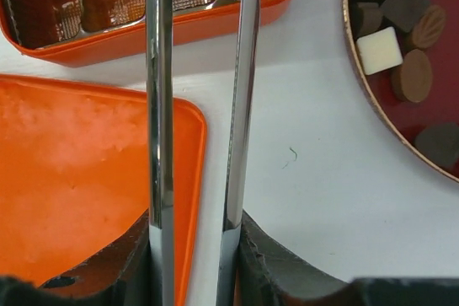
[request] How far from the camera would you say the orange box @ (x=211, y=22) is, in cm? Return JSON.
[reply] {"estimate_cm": 23.5}
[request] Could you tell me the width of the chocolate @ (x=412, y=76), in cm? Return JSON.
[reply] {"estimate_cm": 3.3}
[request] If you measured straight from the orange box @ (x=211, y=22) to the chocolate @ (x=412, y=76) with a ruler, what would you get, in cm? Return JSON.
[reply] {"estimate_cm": 14.9}
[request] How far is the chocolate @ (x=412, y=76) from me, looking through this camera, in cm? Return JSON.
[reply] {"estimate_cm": 25.8}
